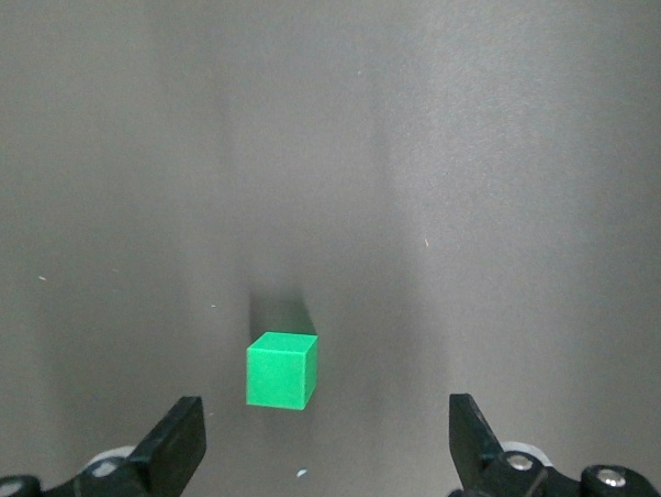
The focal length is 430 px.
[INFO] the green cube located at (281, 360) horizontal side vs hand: left
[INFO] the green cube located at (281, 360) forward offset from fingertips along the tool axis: 81mm
